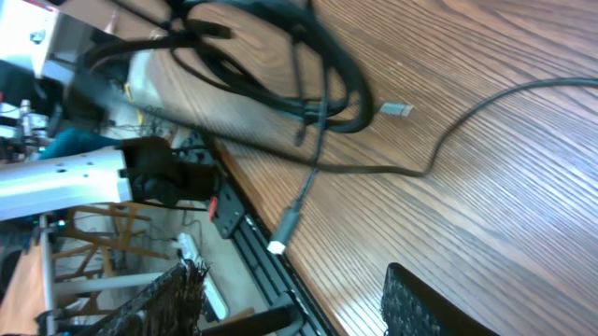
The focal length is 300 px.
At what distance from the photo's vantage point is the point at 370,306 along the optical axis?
331 mm

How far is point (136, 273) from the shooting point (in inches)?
102.96

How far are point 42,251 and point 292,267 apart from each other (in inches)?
59.04

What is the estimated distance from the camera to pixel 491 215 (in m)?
0.271

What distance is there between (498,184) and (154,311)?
29.5cm

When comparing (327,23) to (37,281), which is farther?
(37,281)

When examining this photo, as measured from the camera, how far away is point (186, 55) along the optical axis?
70.9 cm

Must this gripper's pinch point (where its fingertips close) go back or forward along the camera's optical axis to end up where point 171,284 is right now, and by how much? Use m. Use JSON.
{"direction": "back", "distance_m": 0.020}

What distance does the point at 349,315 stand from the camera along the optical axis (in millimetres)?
345

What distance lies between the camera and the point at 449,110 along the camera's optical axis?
0.306 m

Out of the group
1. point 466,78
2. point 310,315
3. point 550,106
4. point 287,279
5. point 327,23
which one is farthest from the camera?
point 327,23

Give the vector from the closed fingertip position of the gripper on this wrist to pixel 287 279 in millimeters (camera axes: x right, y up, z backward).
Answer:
(-11, -111, -296)

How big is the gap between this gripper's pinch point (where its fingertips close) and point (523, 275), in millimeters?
251

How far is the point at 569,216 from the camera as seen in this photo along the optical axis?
9.31 inches

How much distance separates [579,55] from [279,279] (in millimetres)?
380

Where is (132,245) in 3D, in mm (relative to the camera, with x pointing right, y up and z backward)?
(-1335, -641, -2453)

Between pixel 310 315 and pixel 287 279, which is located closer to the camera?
pixel 310 315

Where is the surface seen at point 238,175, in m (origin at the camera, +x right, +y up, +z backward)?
(-0.097, -0.016, -0.513)

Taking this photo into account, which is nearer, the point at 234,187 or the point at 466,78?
the point at 466,78

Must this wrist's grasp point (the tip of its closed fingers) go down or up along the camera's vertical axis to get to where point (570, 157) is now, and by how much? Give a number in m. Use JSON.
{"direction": "up", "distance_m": 0.042}

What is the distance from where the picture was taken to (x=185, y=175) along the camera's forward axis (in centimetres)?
45.3

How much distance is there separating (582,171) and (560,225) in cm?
4.6

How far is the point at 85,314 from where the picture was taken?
91.57 inches

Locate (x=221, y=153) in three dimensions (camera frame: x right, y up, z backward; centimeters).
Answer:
(-13.6, 2.3, -55.6)

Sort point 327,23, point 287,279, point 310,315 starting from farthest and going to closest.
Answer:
point 327,23, point 287,279, point 310,315

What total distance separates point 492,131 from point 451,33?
115 millimetres

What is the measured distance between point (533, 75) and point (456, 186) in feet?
0.383
